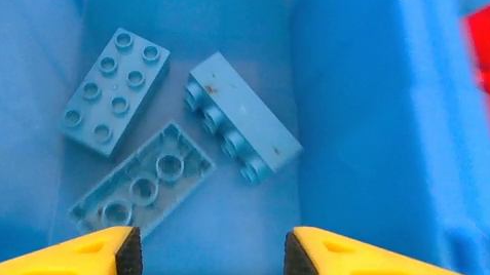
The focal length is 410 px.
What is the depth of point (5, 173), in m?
0.14
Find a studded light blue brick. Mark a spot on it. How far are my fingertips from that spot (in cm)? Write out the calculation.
Where the fingertips would meet: pixel (212, 245), depth ≈ 9.4 cm
Studded light blue brick: pixel (156, 178), depth ≈ 18.9 cm
Forward = object depth − fingertip depth = 18.9 − 9.4 = 9.5 cm
Right of the fingertips ≈ -2.5 cm
Down from the fingertips ≈ 0.4 cm
Total distance = √(forward² + right² + down²) = √(9.5² + (-2.5)² + 0.4²) = 9.8 cm
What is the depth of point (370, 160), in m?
0.14
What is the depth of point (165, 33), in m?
0.24
